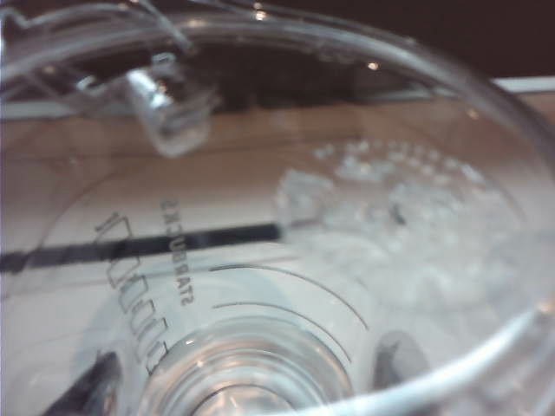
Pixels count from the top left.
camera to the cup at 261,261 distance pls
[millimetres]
226 mm
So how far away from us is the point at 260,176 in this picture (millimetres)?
277 mm
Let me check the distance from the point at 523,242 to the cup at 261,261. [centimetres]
16.7 cm
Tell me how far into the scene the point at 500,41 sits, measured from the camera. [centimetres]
32.4 cm
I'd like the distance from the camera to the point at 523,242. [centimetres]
25.1 cm
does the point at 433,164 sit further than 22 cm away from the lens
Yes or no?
yes
